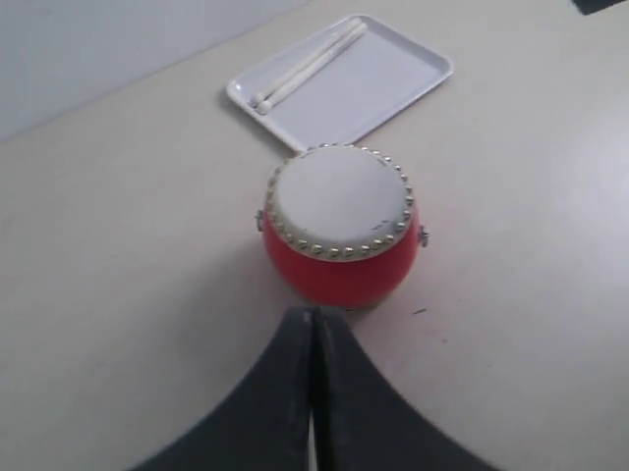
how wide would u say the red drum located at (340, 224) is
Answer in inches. Approx. 5.1 in.
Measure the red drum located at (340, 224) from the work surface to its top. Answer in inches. Approx. 4.2 in.
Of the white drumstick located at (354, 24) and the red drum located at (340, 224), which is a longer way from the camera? The white drumstick.
